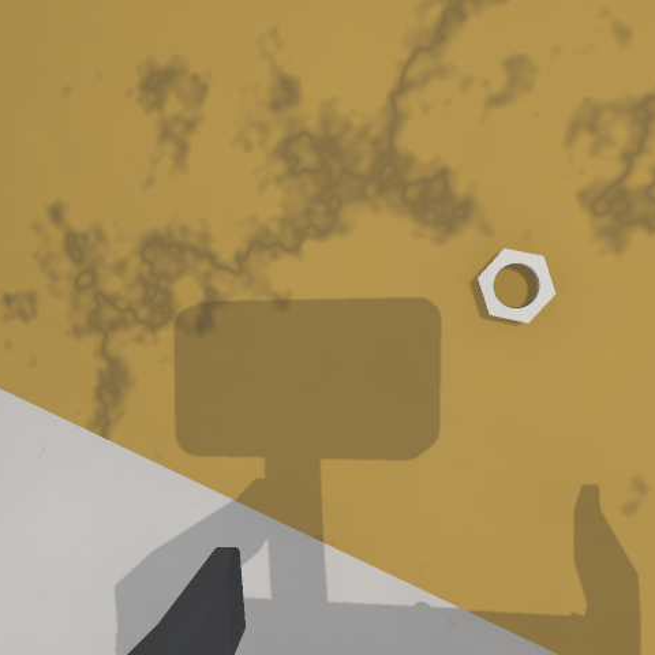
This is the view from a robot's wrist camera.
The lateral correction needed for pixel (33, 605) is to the left.
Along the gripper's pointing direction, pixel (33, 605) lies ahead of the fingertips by three inches.
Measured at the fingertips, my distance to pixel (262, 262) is five inches.
